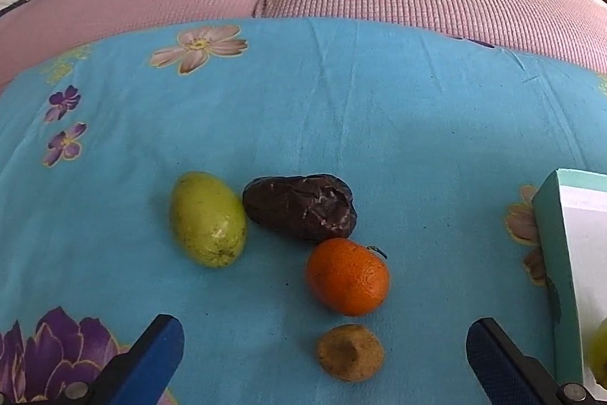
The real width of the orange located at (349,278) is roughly 3.4 cm.
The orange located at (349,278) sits 12.8 cm from the camera.
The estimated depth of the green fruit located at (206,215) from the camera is 14.3 cm.
